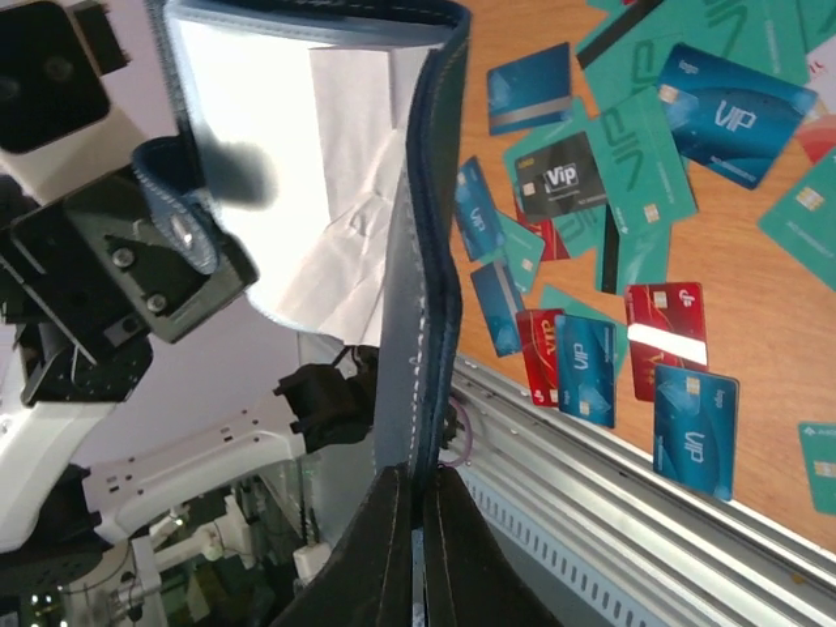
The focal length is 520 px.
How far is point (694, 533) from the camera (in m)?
0.36
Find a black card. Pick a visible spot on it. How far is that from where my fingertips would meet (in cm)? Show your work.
Where the fingertips would meet: at (417, 491), depth ≈ 9.5 cm
Black card: at (558, 179), depth ≈ 39.2 cm
Forward = object depth - fingertip depth = 39.2 - 9.5 = 29.7 cm
Right of the fingertips ≈ 10.9 cm
Down from the fingertips ≈ -13.3 cm
Straight-line distance = √(forward² + right² + down²) = √(29.7² + 10.9² + (-13.3)²) = 34.3 cm
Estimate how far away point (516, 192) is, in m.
0.43
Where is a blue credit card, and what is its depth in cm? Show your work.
Location: (695, 408)
Opposite edges: (655, 430), (735, 435)
Span in the image = √((735 - 655)² + (435 - 430)²) = 80 px
Real span ≈ 5.1 cm
Depth = focal length × real span / span in the image = 520 × 5.1 / 80 = 33.1 cm
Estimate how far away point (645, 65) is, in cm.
32.0
